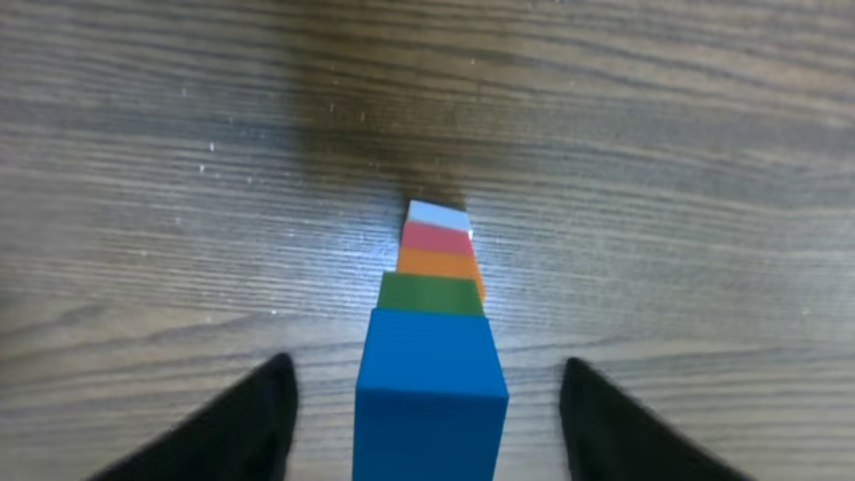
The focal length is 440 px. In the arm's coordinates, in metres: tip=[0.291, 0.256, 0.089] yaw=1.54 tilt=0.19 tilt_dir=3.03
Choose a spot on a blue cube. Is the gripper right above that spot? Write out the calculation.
Blue cube: pixel (430, 406)
Where the gripper would land: (426, 242)
Error right in the picture ≈ 0.001 m
Error up in the picture ≈ 0.012 m (measured parallel to the ground, though from here the point appears below the landing spot)
Picture right, in the arm's axes = (cos(yaw), sin(yaw)) = (cos(1.54), sin(1.54)) = (0.031, 1.000)
Picture up, in the arm's axes = (-sin(yaw), cos(yaw)) = (-1.000, 0.031)
Move = error right · picture right + error up · picture up = 0.001 · (0.031, 1.000) + 0.012 · (-1.000, 0.031) = (-0.012, 0.001) m
New position = tip + move = (0.291, 0.256) + (-0.012, 0.001) = (0.279, 0.257) m
Length of the move = √((-0.012)² + 0.001²) = 0.012 m
Lined up (within 0.02 m)? 0.012 < 0.02, so yes
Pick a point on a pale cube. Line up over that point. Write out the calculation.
Pale cube: pixel (440, 215)
Where the gripper would land: (426, 242)
Error right in the picture ≈ 0.005 m
Error up in the picture ≈ 0.017 m
Picture right, in the arm's axes = (cos(yaw), sin(yaw)) = (cos(1.54), sin(1.54)) = (0.031, 1.000)
Picture up, in the arm's axes = (-sin(yaw), cos(yaw)) = (-1.000, 0.031)
Move = error right · picture right + error up · picture up = 0.005 · (0.031, 1.000) + 0.017 · (-1.000, 0.031) = (-0.017, 0.006) m
New position = tip + move = (0.291, 0.256) + (-0.017, 0.006) = (0.274, 0.262) m
Length of the move = √((-0.017)² + 0.006²) = 0.018 m
Lined up before moving (within 0.02 m)? 0.018 < 0.02, so yes
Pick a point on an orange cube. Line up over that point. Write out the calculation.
Orange cube: pixel (440, 262)
Where the gripper would land: (426, 242)
Error right in the picture ≈ 0.004 m
Error up in the picture ≈ 0.014 m (measured parallel to the ground, though from here the point appears below the landing spot)
Picture right, in the arm's axes = (cos(yaw), sin(yaw)) = (cos(1.54), sin(1.54)) = (0.031, 1.000)
Picture up, in the arm's axes = (-sin(yaw), cos(yaw)) = (-1.000, 0.031)
Move = error right · picture right + error up · picture up = 0.004 · (0.031, 1.000) + 0.014 · (-1.000, 0.031) = (-0.014, 0.004) m
New position = tip + move = (0.291, 0.256) + (-0.014, 0.004) = (0.277, 0.260) m
Length of the move = √((-0.014)² + 0.004²) = 0.015 m
Lined up before moving (within 0.02 m)? 0.015 < 0.02, so yes
